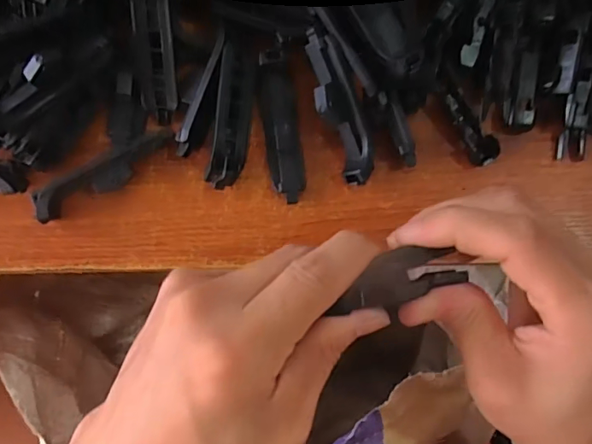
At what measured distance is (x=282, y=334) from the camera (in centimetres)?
14.8

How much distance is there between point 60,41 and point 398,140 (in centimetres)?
16.7

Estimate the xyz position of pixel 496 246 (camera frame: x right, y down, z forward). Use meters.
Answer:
(0.065, 0.008, 0.160)

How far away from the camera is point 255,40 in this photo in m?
0.248

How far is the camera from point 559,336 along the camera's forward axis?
0.522ft

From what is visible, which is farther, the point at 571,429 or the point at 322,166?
the point at 322,166

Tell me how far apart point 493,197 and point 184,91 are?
0.158 m

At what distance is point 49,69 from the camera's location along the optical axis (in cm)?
22.7

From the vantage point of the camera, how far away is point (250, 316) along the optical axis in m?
0.146

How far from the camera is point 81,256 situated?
9.79 inches

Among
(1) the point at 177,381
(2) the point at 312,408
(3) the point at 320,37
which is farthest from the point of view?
(3) the point at 320,37

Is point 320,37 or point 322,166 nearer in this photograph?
point 320,37

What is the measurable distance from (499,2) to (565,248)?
0.141 meters

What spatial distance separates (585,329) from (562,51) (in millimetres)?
161

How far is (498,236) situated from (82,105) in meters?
0.202

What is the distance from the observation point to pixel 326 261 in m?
0.162

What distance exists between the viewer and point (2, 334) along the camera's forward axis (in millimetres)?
278

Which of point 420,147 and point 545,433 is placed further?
point 420,147

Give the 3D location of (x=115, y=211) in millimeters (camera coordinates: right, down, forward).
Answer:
(-92, -5, 252)

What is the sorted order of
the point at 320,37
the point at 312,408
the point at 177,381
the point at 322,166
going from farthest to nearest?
the point at 322,166 > the point at 320,37 > the point at 312,408 > the point at 177,381

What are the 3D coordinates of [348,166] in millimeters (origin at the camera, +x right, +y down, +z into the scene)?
(27, -29, 254)

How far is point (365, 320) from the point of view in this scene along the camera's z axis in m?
0.177

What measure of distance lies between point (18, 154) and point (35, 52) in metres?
0.049
